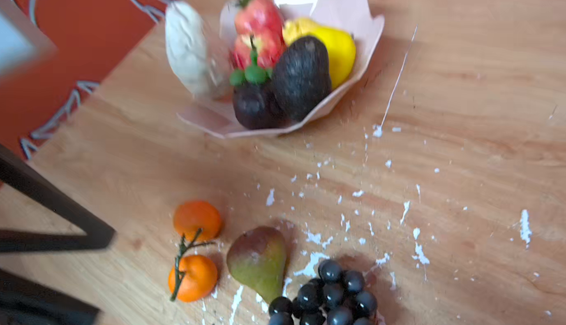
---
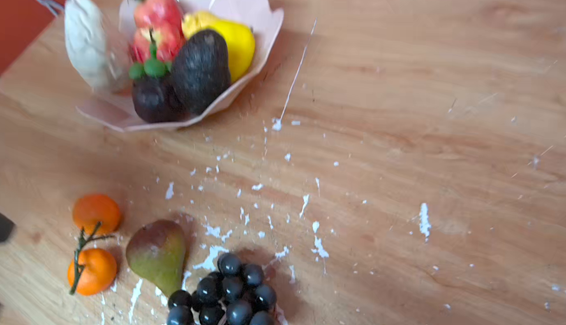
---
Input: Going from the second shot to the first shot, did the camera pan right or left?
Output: left
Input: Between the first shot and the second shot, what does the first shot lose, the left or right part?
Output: right
